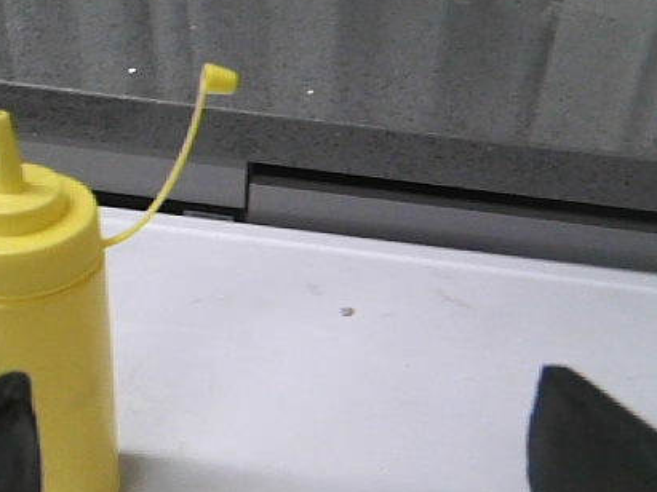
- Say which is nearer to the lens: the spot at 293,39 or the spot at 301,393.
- The spot at 301,393.
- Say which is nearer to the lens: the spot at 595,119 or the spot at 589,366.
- The spot at 589,366.
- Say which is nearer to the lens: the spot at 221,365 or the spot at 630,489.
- The spot at 630,489.
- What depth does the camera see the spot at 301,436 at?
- 42.9 centimeters.
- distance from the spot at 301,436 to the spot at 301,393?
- 3.3 centimeters.
